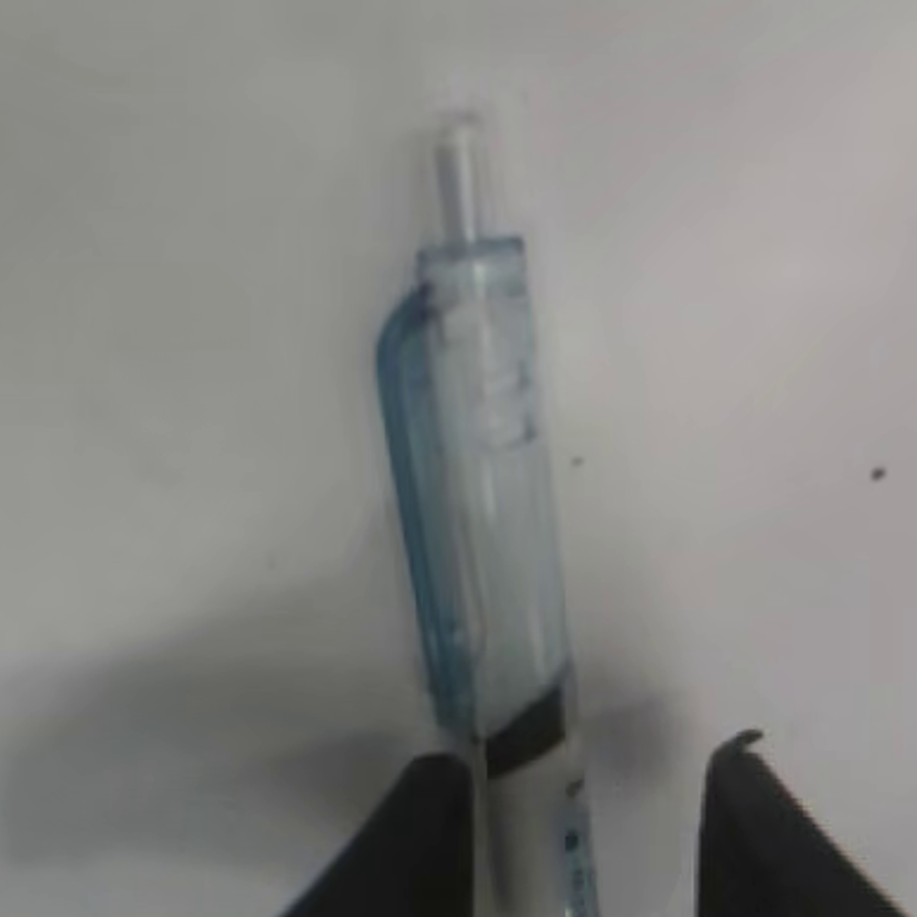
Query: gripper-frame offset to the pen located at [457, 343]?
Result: 13 mm left / 50 mm up / 7 mm forward
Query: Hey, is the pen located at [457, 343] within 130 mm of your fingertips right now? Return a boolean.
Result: true
